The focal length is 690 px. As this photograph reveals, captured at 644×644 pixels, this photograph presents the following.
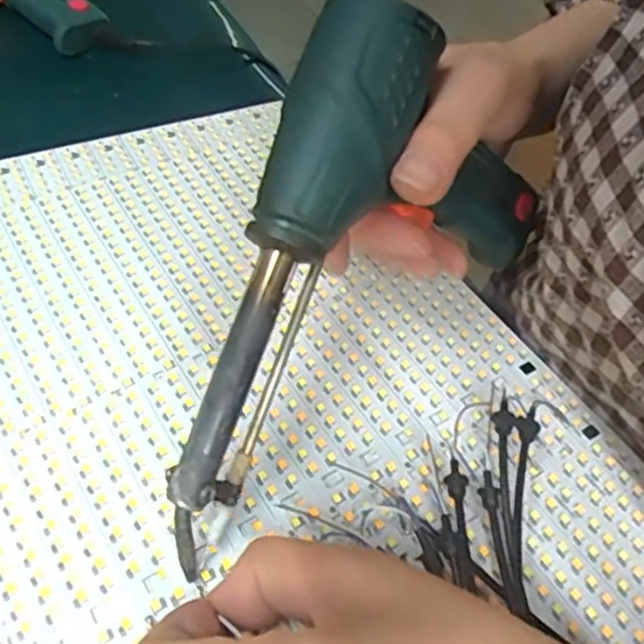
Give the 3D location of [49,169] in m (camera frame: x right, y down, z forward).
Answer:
(-0.139, -0.077, 0.337)

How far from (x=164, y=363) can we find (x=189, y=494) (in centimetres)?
8.2

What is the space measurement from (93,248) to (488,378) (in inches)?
7.35

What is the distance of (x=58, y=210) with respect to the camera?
32.0cm

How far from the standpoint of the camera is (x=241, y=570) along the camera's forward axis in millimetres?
213

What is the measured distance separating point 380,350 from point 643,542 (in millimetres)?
121

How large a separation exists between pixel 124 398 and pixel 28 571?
7.0 cm

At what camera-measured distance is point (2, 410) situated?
255mm

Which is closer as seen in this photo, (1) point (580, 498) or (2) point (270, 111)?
(1) point (580, 498)

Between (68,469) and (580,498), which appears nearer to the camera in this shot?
(68,469)

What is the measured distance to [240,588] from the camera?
210mm

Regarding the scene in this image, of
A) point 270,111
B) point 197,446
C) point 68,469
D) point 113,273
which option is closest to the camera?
point 197,446

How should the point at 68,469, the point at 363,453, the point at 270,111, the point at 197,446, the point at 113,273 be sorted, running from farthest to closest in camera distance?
the point at 270,111, the point at 113,273, the point at 363,453, the point at 68,469, the point at 197,446

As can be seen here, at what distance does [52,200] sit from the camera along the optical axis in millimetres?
324

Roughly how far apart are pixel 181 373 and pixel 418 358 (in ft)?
0.337

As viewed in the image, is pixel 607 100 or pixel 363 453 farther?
pixel 363 453

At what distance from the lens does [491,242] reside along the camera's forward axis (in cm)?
30.4

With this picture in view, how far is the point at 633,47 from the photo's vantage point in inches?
8.70

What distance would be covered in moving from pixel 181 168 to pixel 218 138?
0.112 feet

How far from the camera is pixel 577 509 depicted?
27.6cm

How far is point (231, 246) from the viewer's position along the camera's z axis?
1.072 ft

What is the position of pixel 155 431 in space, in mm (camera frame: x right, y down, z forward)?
(-64, 41, 262)

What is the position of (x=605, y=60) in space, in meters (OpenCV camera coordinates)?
(0.094, -0.087, 0.232)
